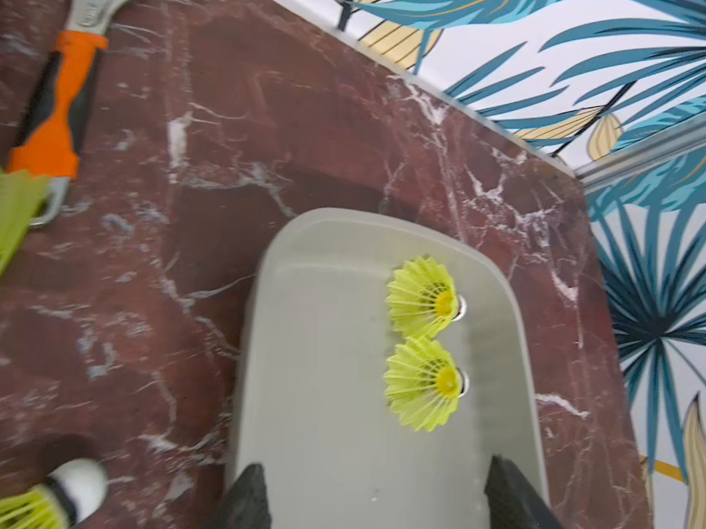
**Tell me how far the end effector's fingertips are from the neon yellow-green shuttlecock located at (424,300). [centimetres] Return JSON.**
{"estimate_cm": 27.3}

